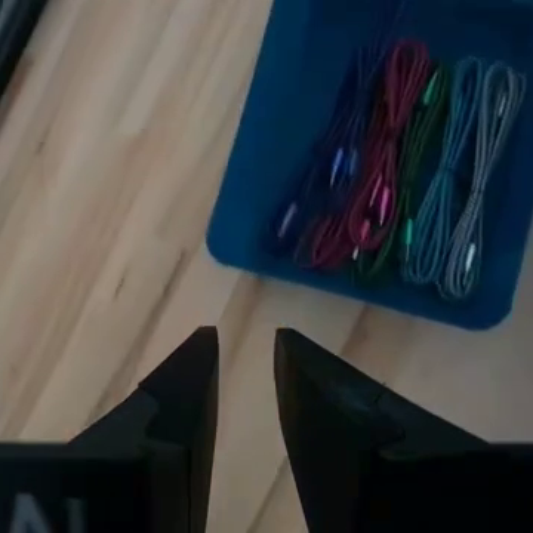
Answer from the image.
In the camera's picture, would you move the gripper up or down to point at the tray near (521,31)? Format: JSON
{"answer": "up"}
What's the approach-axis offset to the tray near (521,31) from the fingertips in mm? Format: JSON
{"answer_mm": 288}
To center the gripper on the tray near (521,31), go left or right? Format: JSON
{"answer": "right"}
